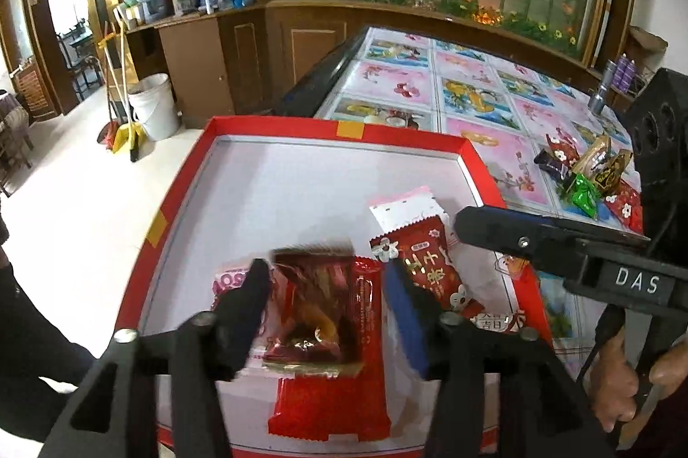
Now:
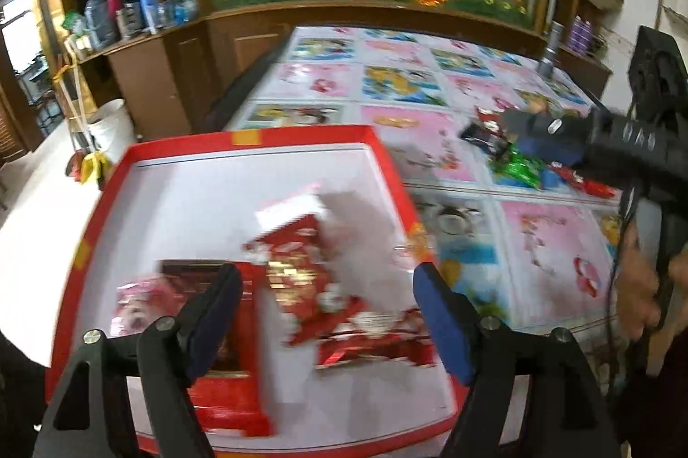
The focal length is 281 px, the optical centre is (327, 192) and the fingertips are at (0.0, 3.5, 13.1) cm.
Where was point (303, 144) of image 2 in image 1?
[402, 145]
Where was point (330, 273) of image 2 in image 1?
[458, 274]
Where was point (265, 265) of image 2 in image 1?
[392, 262]
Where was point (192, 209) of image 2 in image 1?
[291, 195]
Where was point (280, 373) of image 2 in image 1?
[400, 372]
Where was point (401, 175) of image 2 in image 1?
[497, 191]
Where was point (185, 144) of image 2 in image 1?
[280, 125]
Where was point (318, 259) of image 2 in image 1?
[447, 260]
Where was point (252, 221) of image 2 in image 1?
[361, 216]
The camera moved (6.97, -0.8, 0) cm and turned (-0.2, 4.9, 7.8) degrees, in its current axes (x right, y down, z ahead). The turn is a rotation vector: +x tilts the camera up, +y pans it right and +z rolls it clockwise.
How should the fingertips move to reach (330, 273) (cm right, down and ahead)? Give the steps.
Match in image 1: (458, 274)
Lens distortion: too large to triangulate
Depth by eye ≈ 15.6 cm
Right of the camera ≈ 0.2 cm
Down from the camera ≈ 4.7 cm
Offset = (right, down, depth) - fingertips = (0.2, 4.7, 15.6) - (0.0, 3.5, 13.1) = (0.2, 1.2, 2.5) cm
Between the fingers? no
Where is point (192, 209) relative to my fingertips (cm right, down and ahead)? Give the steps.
Match in image 1: (291, 195)
Lens distortion: too large to triangulate
Depth by eye ≈ 22.0 cm
Right of the camera ≈ -11.5 cm
Down from the camera ≈ 1.5 cm
Offset = (right, down, depth) - fingertips = (-11.5, 1.5, 22.0) - (0.0, 3.5, 13.1) = (-11.5, -2.0, 8.9) cm
Between the fingers? no
